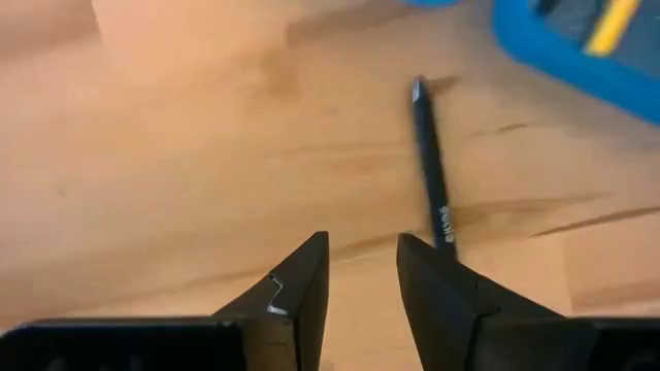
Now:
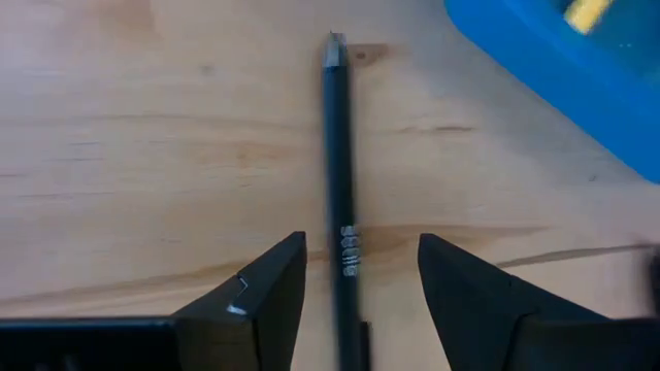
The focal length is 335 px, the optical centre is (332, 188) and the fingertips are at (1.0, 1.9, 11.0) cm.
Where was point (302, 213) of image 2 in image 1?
[409, 202]
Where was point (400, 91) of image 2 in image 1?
[471, 106]
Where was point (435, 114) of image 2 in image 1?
[502, 118]
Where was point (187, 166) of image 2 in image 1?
[325, 179]
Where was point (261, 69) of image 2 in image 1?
[369, 107]
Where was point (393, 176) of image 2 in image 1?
[473, 168]
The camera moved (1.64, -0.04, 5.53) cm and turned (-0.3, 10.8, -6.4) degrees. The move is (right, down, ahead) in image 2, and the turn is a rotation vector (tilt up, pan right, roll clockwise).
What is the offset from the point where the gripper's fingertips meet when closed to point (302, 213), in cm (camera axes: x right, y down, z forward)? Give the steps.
Match in image 1: (409, 202)
Lens distortion: small
Without the rotation = (409, 202) rotated by (0.3, -10.8, 6.4) degrees = (343, 205)
Parallax in x = 343 - 302 = 41 px
Pixels from centre = 343 - 332 = 11 px
Depth = (focal length * move right - pixels from centre * move ahead) / parallax = (335 * 1.64 - 11 * 5.53) / 41 = (549.4 - 60.83) / 41 = 488.57 / 41 = 11.9 cm
Right of the camera = (x - centre x) * depth / focal length = (302 - 332) * 11.9 / 335 = -1.1 cm
Down from the camera = (y - centre y) * depth / focal length = (213 - 188) * 11.9 / 335 = 0.9 cm
Offset = (right, down, depth) - fingertips = (-1.1, 0.9, 11.9) - (1.0, 1.9, 11.0) = (-2.1, -1.0, 0.9) cm
Would closing now pinch that exact spot? maybe
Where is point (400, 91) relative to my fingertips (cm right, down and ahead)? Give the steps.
Match in image 1: (471, 106)
Lens distortion: small
Without the rotation = (471, 106) rotated by (0.3, -10.8, 6.4) degrees = (410, 121)
Parallax in y = 121 - 91 = 30 px
Pixels from centre = 121 - 188 = -67 px
Depth = (focal length * move down - pixels from centre * move ahead) / parallax = (335 * (-0.04) - (-67) * 5.53) / 30 = (-13.4 - (-370.51)) / 30 = 357.11 / 30 = 11.9 cm
Right of the camera = (x - centre x) * depth / focal length = (400 - 332) * 11.9 / 335 = 2.4 cm
Down from the camera = (y - centre y) * depth / focal length = (91 - 188) * 11.9 / 335 = -3.4 cm
Offset = (right, down, depth) - fingertips = (2.4, -3.4, 11.9) - (1.0, 1.9, 11.0) = (1.4, -5.3, 0.9) cm
Would closing now pinch that exact spot? no
